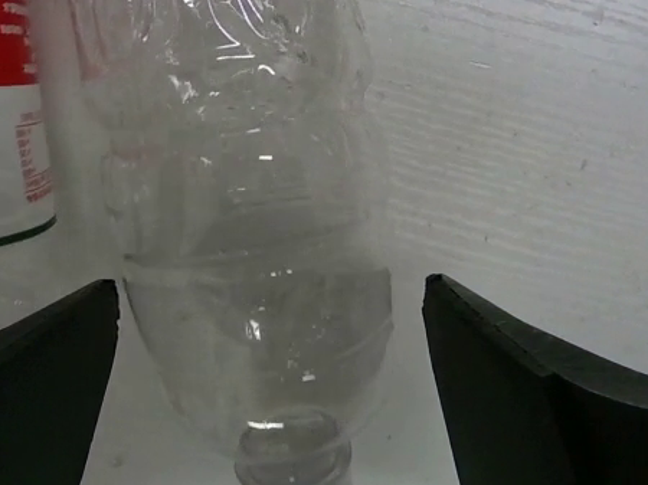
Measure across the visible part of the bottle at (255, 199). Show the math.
True span: about 8.1 cm
Endpoints: (113, 223), (380, 178)
Span in pixels = sqrt((380 - 113)^2 + (223 - 178)^2) = 271 px
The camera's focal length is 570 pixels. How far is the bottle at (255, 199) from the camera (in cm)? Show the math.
Distance from the camera = focal length * true span / span in pixels = 570 * 8.1 / 271 = 17.0 cm
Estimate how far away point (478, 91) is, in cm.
15.7
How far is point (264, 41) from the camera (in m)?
0.157
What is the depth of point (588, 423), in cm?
6.8
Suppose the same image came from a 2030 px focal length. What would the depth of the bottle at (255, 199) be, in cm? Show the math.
Distance from the camera = focal length * true span / span in pixels = 2030 * 8.1 / 271 = 60.7 cm
